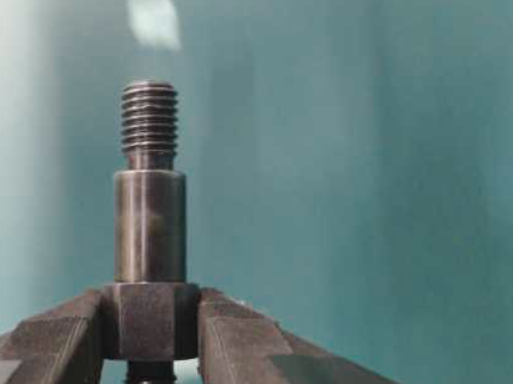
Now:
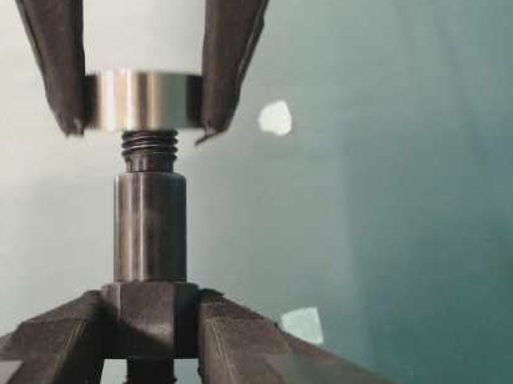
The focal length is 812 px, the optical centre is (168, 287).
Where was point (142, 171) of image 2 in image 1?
moved
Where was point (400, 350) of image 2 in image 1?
[293, 109]
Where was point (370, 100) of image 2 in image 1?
out of view
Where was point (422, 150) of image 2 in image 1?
out of view
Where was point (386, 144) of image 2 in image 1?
out of view
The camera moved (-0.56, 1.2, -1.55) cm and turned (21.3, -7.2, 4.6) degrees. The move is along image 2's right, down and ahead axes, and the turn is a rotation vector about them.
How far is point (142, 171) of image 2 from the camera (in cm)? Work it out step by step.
Same point in image 1: it moved, so can't triangulate
Estimated depth ≈ 15.6 cm
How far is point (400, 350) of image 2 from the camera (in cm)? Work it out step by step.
Same point in image 1: (293, 109)
Lens distortion: small
Corrected for the turn = (293, 109) rotated by (-21.3, 7.2, -4.6) degrees = (396, 400)
Disparity in y = 400 − 350 = 50 px
Pixels from centre = 400 − 287 = 113 px
Depth = (focal length × move down − pixels from centre × move ahead) ÷ disparity = (812 × 1.2 − 113 × (-1.55)) ÷ 50 = (974.4 − (-175.15)) ÷ 50 = 1149.55 ÷ 50 = 23.0 cm
